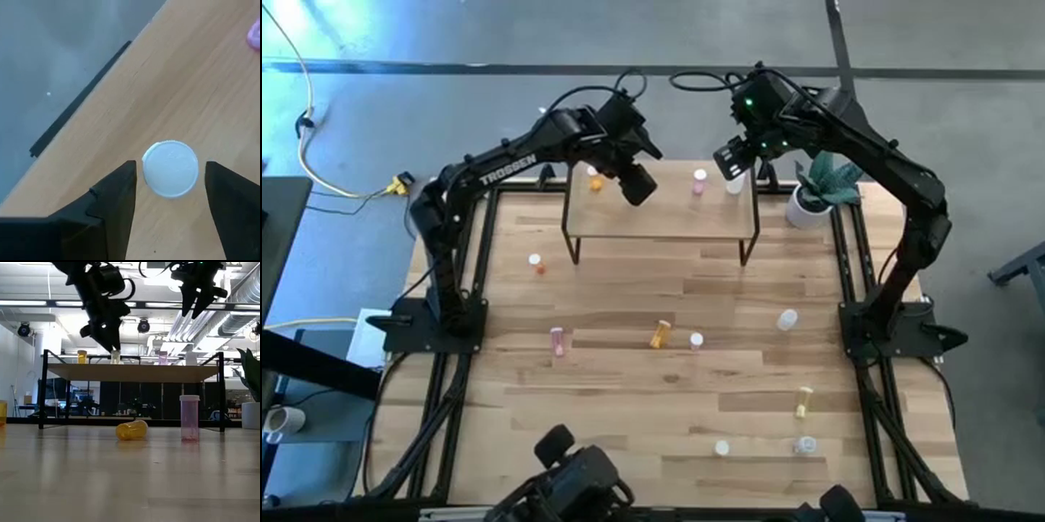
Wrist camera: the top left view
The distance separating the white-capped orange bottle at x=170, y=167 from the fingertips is 0.005 metres.
